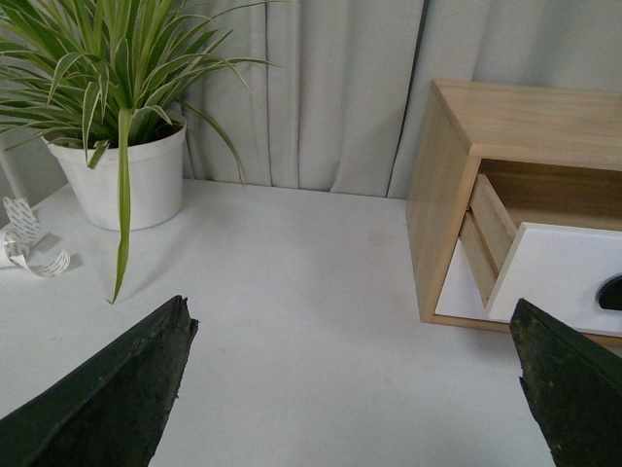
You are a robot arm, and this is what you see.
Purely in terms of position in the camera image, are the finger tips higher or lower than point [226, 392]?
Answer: higher
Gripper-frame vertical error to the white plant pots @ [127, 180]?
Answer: 83mm down
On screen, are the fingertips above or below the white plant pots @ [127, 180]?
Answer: below
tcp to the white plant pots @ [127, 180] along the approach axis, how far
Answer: 305mm
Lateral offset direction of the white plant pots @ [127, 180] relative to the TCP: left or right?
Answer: left
